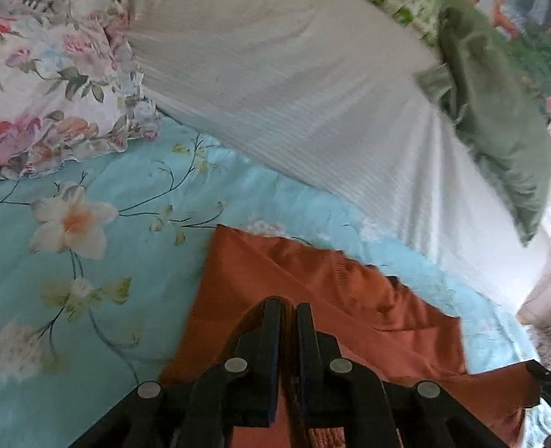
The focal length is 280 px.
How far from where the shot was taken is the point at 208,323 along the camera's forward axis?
0.760 ft

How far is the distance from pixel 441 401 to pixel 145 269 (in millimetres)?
256

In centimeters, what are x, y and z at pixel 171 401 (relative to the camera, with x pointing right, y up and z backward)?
(-3.0, -5.0, -6.5)

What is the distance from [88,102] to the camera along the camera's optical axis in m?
0.28

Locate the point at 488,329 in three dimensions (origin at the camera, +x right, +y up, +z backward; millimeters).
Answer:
(506, -247, -502)

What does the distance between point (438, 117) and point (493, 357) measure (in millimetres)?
515

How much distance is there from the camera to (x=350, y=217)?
502mm

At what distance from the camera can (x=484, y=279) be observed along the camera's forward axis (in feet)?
2.08

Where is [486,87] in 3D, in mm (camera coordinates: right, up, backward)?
(399, 269, -386)

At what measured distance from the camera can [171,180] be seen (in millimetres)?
348

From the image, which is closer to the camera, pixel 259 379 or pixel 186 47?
pixel 259 379

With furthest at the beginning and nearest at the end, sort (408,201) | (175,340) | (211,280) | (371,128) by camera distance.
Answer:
(408,201) > (371,128) > (211,280) > (175,340)

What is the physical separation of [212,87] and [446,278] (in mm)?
635

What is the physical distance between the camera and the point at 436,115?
1.383 ft

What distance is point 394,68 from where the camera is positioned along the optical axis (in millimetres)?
386

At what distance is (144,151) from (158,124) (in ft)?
0.25

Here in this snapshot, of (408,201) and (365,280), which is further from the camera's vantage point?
(408,201)

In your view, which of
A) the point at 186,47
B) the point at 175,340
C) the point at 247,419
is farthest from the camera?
the point at 186,47

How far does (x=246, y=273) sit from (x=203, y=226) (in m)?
0.09

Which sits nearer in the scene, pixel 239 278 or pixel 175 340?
pixel 175 340

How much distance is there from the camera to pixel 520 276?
677 mm

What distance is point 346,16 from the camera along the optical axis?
359 millimetres

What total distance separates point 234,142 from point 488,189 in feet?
1.89
